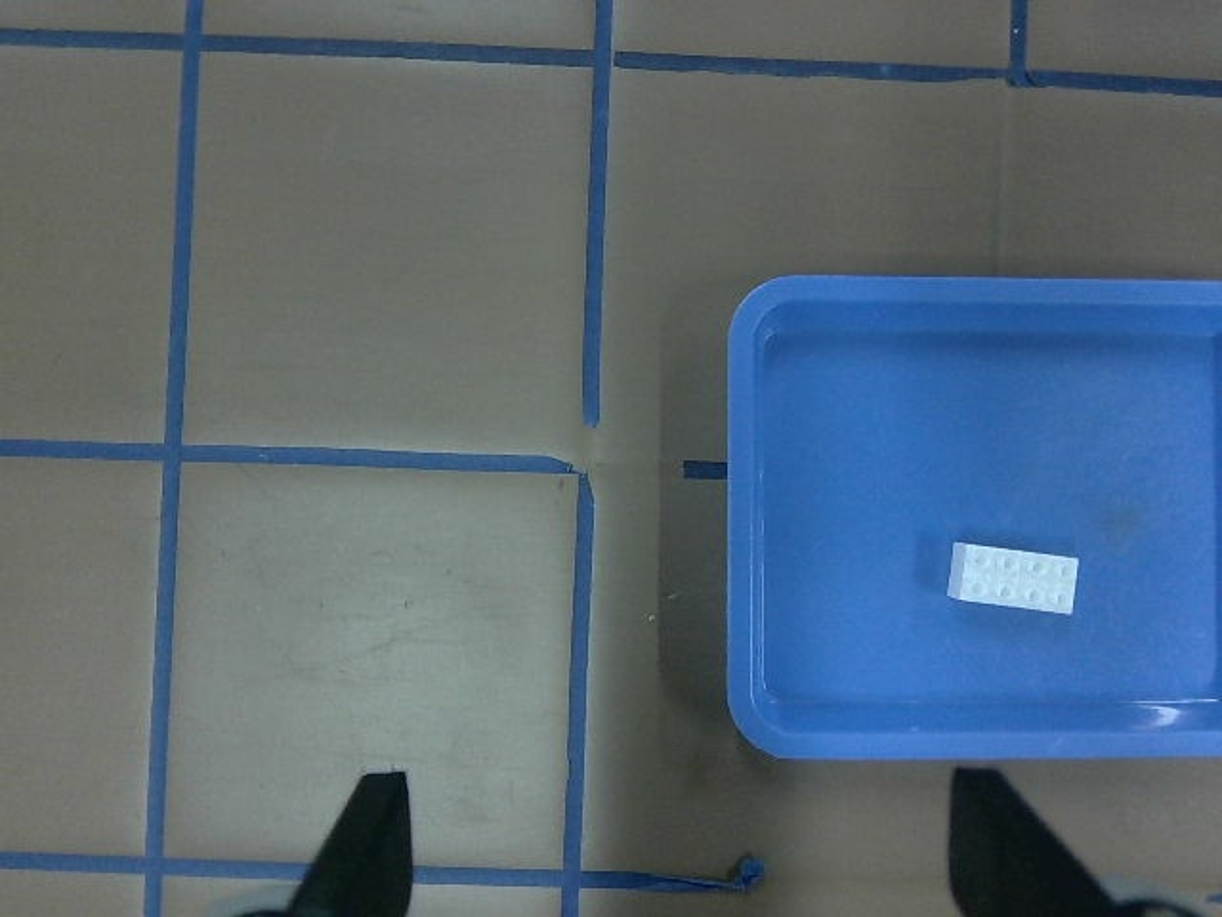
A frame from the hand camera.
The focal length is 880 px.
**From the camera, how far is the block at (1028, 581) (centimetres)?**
49.8 centimetres

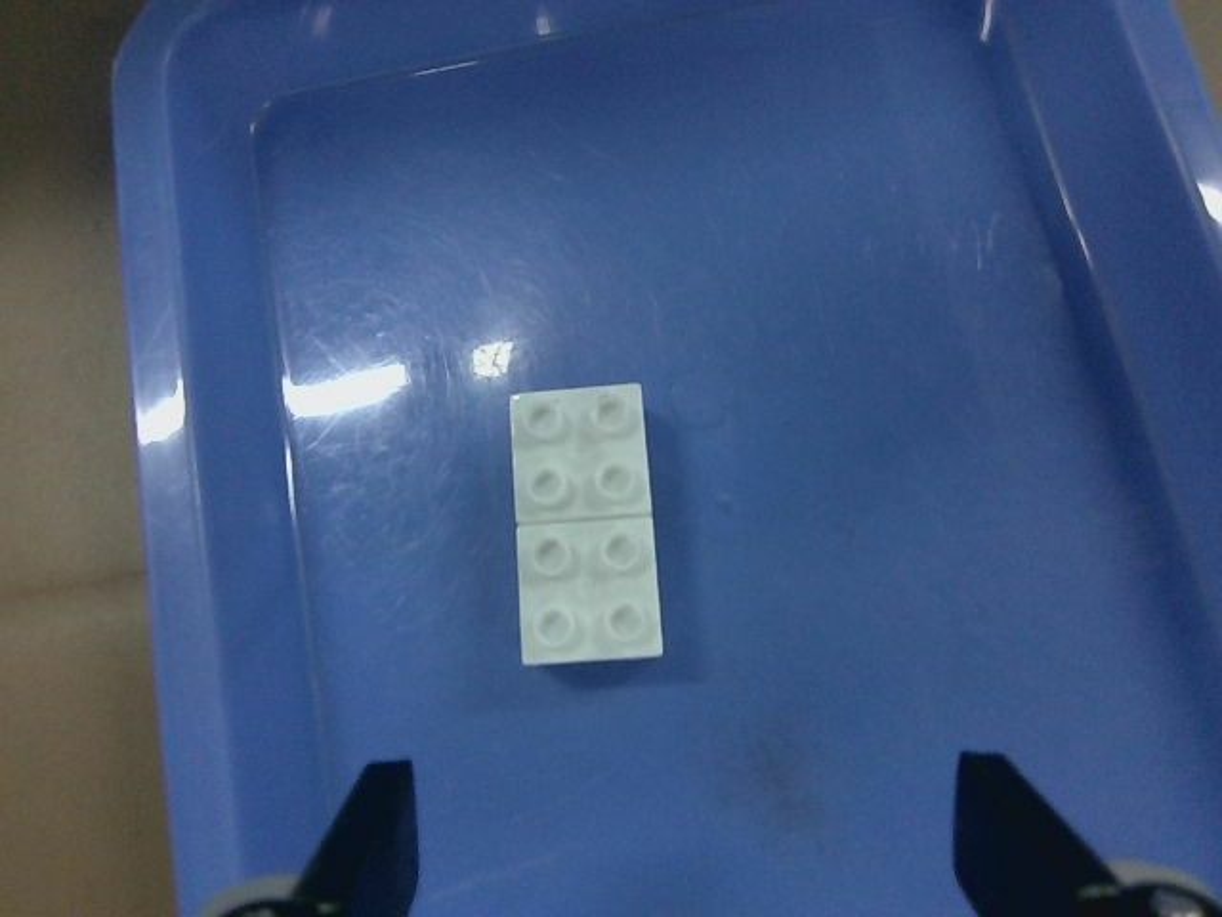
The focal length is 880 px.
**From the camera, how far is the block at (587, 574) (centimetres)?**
20.2 centimetres

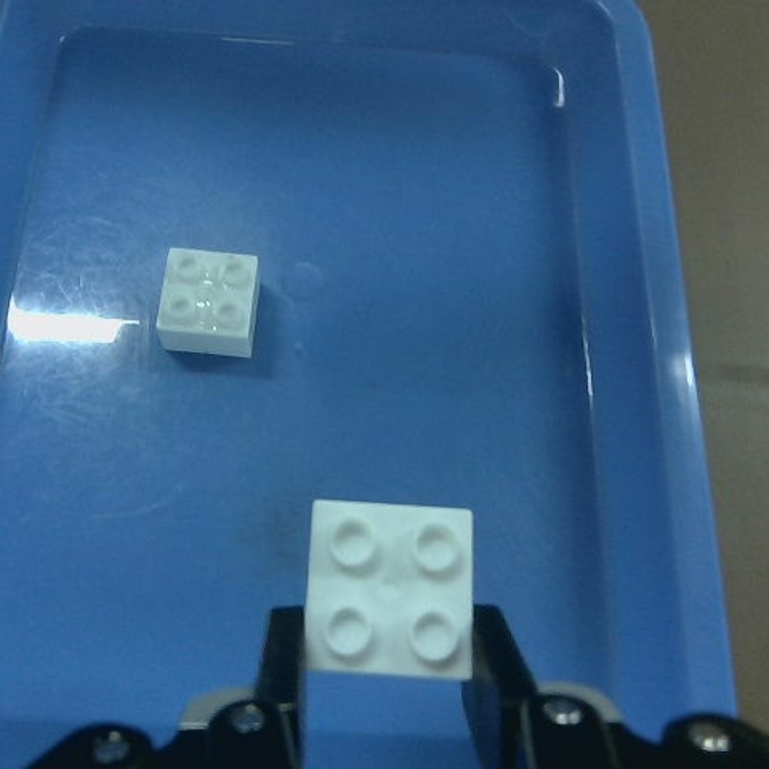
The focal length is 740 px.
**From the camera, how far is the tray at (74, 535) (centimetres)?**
24.8 centimetres

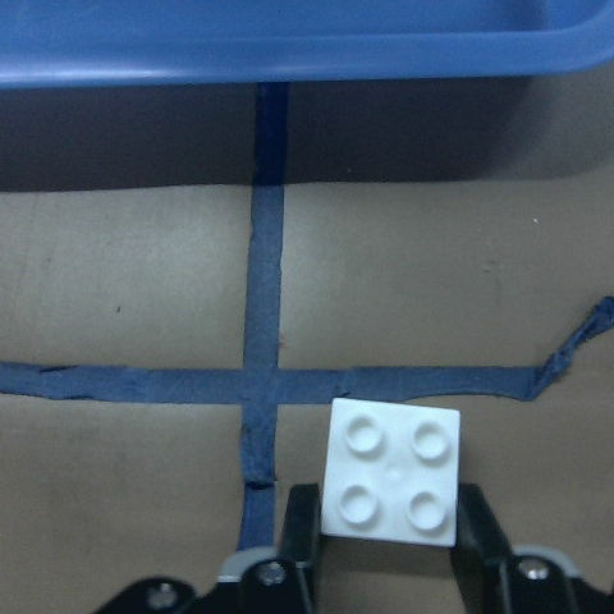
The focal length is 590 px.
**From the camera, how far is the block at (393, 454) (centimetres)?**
14.4 centimetres

